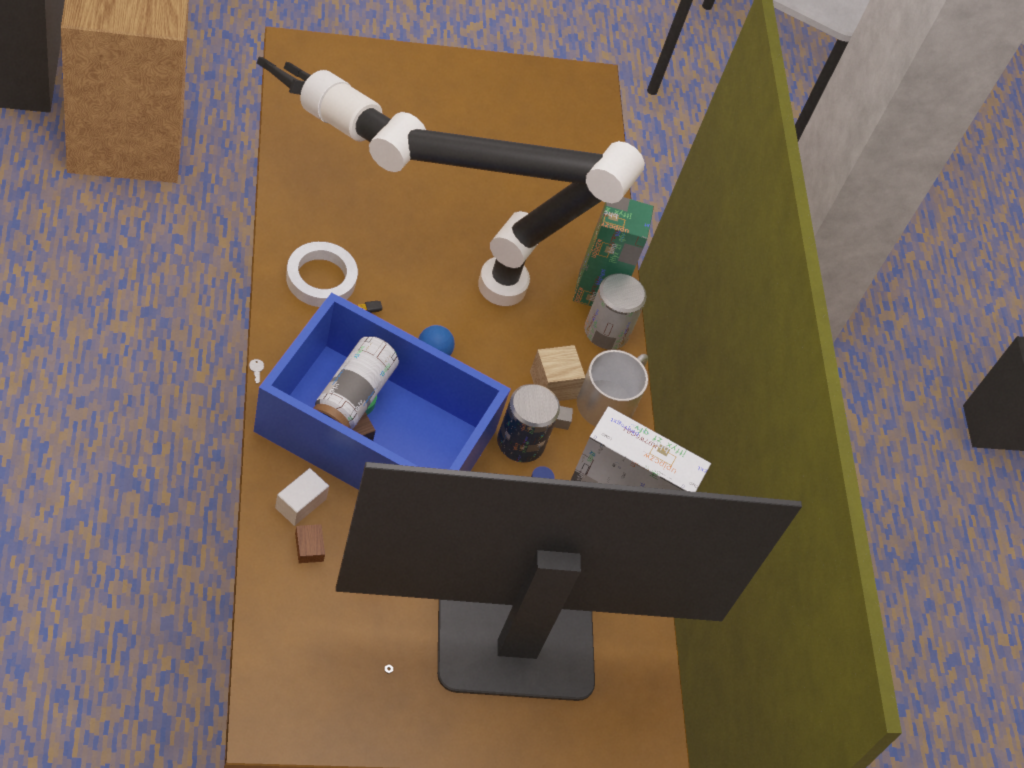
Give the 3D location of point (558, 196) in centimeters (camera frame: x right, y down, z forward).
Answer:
(6.8, -27.3, 242.4)

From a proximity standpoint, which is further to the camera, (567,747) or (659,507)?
(567,747)

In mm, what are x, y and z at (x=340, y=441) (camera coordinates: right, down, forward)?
(-240, 80, 2333)

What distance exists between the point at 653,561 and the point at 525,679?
0.292 metres

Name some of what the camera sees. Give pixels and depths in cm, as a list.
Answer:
- can (528, 423): 239.7 cm
- block (310, 543): 232.1 cm

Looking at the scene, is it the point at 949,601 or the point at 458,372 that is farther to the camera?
the point at 949,601

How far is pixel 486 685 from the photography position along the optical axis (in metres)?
2.269

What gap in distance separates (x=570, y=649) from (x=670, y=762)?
205 millimetres

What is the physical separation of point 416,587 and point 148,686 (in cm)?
117.8

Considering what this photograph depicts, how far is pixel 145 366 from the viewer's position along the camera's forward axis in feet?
11.630

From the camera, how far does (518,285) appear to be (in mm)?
2622

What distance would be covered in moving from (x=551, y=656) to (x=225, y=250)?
1.737 m

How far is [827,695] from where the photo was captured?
2330 mm

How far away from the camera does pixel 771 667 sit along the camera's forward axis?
255.8 cm

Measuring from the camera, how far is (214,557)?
10.940ft

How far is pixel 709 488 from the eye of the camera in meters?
2.929

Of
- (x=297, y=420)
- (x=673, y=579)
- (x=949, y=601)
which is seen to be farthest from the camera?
(x=949, y=601)

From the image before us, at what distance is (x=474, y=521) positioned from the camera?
202.8 cm
